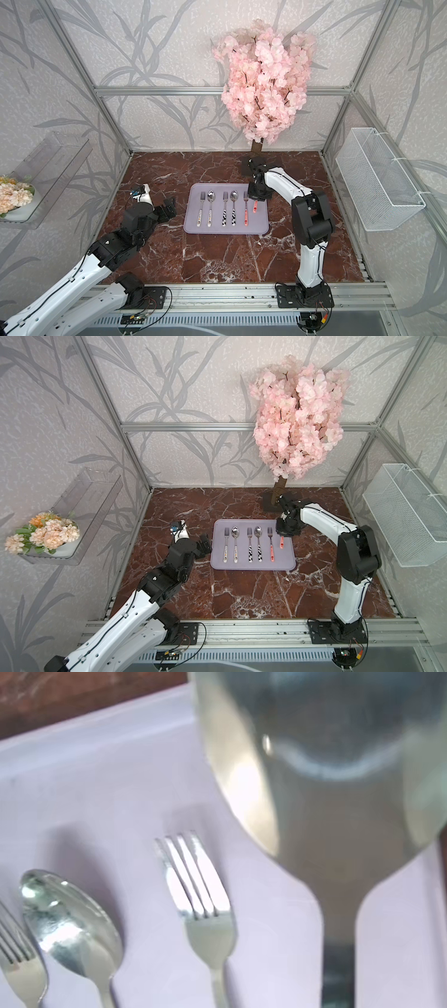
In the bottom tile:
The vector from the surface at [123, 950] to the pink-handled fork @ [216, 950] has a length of 4.7 cm.
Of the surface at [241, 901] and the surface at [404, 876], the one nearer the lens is the surface at [404, 876].
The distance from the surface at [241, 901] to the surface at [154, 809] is 5.2 cm.
